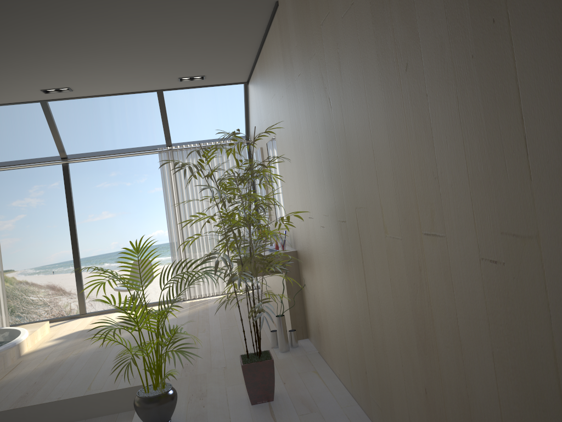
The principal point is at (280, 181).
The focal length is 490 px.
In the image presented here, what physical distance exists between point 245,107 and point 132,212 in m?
11.1

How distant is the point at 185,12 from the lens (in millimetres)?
3726

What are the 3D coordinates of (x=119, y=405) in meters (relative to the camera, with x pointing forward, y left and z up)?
(3.61, 1.20, -1.66)

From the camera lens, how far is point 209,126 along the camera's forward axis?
1688cm

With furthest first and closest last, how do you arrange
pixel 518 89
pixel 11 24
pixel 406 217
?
pixel 11 24 > pixel 406 217 > pixel 518 89

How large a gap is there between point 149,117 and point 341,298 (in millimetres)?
14857

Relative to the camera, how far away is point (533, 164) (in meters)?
1.12

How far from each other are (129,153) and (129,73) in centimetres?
156

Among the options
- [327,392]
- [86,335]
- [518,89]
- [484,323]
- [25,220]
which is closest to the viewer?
[518,89]

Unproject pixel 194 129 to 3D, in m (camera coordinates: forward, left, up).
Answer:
(16.86, 3.00, 1.82)

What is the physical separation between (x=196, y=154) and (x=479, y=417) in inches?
218

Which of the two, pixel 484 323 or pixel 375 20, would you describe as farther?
pixel 375 20

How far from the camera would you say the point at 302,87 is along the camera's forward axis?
3.28 m

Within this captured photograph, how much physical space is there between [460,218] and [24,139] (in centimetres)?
1635

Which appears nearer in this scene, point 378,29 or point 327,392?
point 378,29

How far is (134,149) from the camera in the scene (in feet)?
21.7

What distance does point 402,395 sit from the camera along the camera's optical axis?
7.04 feet

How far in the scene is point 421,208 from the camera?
172 cm

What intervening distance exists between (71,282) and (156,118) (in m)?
6.02

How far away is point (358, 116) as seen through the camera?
225 centimetres

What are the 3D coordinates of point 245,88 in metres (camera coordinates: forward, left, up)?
(6.27, 0.46, 1.21)

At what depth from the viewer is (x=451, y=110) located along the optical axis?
4.72ft

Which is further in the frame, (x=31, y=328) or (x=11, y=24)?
(x=31, y=328)
